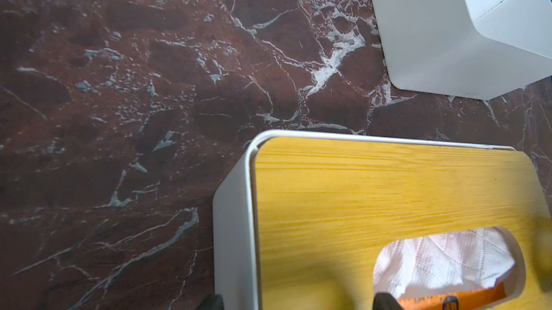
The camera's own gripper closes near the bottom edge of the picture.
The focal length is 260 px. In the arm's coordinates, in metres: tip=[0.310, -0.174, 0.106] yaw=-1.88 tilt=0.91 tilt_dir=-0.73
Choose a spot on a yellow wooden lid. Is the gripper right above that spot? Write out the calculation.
Yellow wooden lid: pixel (349, 198)
Spot straight below the gripper: (297, 304)
Error right in the picture ≈ 0.022 m
Error up in the picture ≈ 0.037 m
Picture right, in the arm's axes = (cos(yaw), sin(yaw)) = (cos(-1.88), sin(-1.88)) = (-0.304, -0.953)
Picture up, in the arm's axes = (-sin(yaw), cos(yaw)) = (0.953, -0.304)
Move = error right · picture right + error up · picture up = 0.022 · (-0.304, -0.953) + 0.037 · (0.953, -0.304) = (0.029, -0.032) m
Target = tip + move = (0.310, -0.174) + (0.029, -0.032) = (0.339, -0.206) m
Length of the move = √(0.029² + (-0.032)²) = 0.043 m
Lined up (within 0.02 m)? 0.043 ≥ 0.02, so no
